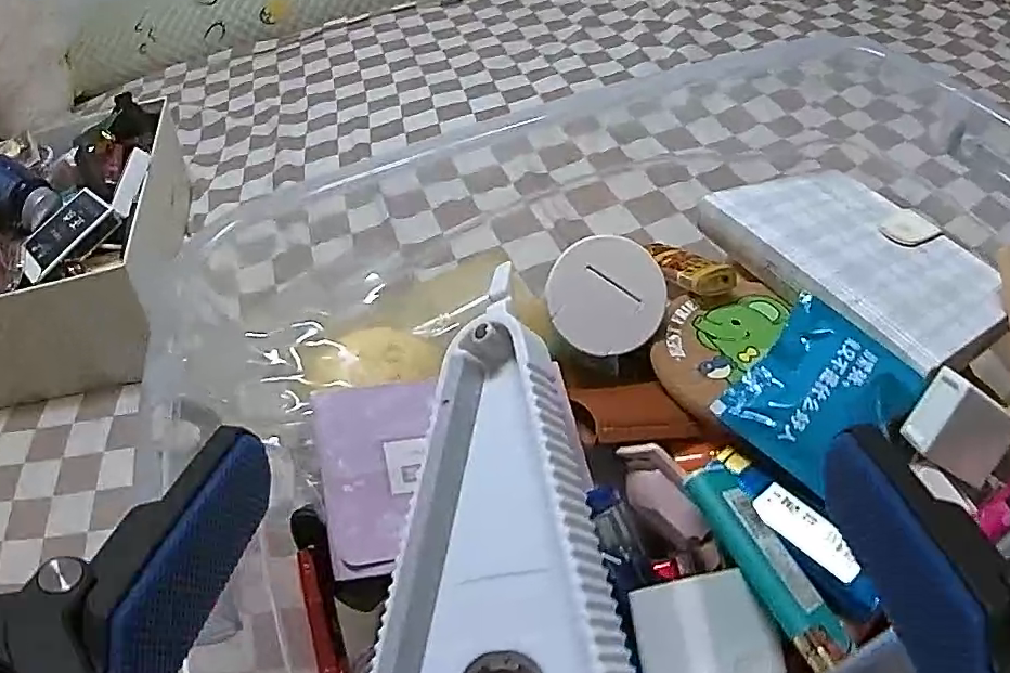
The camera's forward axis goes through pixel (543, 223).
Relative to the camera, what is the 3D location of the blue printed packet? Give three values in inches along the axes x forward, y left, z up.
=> (9.0, -3.9, -2.0)
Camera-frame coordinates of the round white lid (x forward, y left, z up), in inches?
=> (10.5, -1.1, -0.9)
